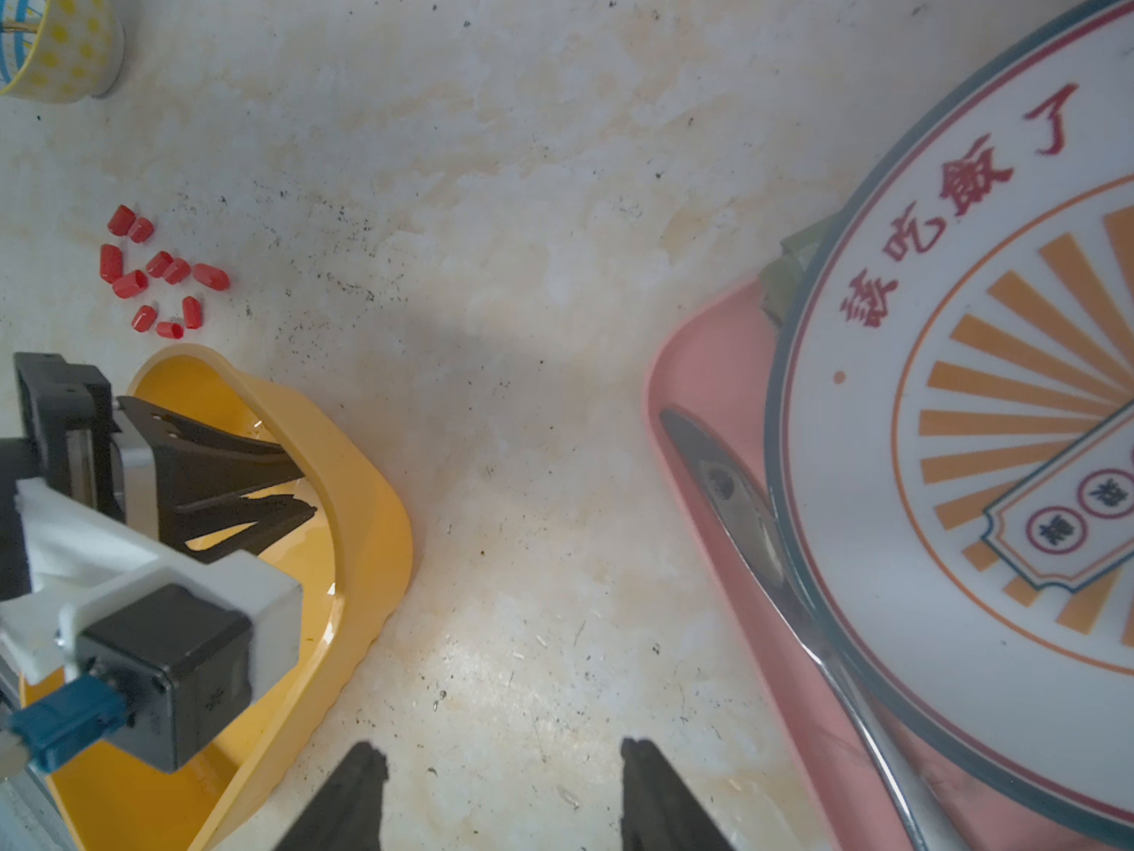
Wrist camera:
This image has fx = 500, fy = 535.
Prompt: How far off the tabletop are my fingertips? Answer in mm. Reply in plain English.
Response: The fingertips are 122 millimeters off the tabletop.

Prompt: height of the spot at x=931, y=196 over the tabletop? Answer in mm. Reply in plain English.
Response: The spot at x=931, y=196 is 33 millimeters above the tabletop.

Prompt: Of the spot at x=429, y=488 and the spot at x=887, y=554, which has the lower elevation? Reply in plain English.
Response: The one that's lower is the spot at x=429, y=488.

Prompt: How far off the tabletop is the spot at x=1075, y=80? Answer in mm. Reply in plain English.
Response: The spot at x=1075, y=80 is 35 millimeters above the tabletop.

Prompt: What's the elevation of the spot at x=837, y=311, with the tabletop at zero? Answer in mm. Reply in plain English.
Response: The spot at x=837, y=311 is 31 millimeters above the tabletop.

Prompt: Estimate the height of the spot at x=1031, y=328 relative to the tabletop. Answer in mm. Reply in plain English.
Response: Measured up from the tabletop, the spot at x=1031, y=328 is at 20 millimeters.

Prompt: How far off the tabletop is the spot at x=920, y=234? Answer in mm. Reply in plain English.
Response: The spot at x=920, y=234 is 30 millimeters above the tabletop.

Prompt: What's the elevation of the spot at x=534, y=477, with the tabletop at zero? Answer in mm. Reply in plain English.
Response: Measured up from the tabletop, the spot at x=534, y=477 is at 0 millimeters.

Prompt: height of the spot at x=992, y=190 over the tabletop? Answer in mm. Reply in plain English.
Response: The spot at x=992, y=190 is 28 millimeters above the tabletop.

